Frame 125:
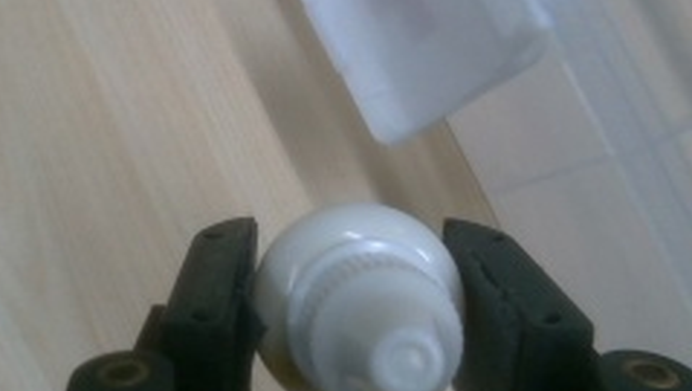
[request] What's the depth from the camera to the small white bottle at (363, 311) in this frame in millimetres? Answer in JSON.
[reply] {"answer_mm": 75}
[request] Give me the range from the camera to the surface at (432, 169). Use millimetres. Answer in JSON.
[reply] {"answer_mm": 229}
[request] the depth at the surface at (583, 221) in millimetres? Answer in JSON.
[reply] {"answer_mm": 234}
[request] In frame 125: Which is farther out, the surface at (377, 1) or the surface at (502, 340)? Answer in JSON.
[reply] {"answer": "surface at (377, 1)"}
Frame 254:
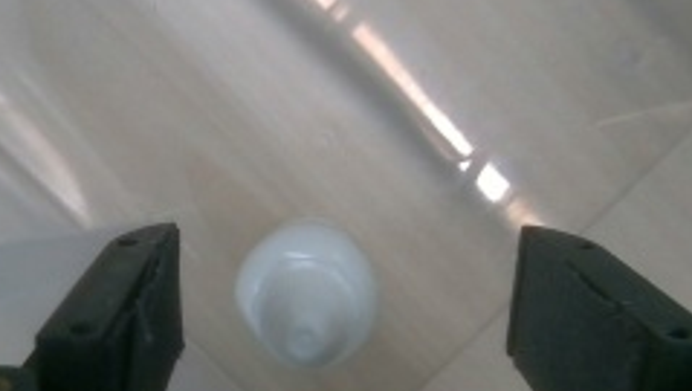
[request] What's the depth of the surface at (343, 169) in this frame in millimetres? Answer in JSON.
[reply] {"answer_mm": 183}
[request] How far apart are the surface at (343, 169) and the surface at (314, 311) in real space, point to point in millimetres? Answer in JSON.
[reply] {"answer_mm": 42}
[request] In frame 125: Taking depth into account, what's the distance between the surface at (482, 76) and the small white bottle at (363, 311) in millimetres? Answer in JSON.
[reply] {"answer_mm": 92}
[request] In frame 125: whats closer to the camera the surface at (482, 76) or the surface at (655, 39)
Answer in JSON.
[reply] {"answer": "surface at (482, 76)"}
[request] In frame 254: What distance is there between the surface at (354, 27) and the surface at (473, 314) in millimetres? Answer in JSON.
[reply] {"answer_mm": 90}
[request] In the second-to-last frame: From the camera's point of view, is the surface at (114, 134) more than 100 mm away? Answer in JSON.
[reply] {"answer": true}
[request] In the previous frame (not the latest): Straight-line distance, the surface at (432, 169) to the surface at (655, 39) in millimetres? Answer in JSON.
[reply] {"answer_mm": 97}
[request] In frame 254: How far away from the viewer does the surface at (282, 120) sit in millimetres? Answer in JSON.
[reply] {"answer_mm": 182}
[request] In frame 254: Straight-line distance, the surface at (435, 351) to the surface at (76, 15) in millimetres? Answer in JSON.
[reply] {"answer_mm": 143}
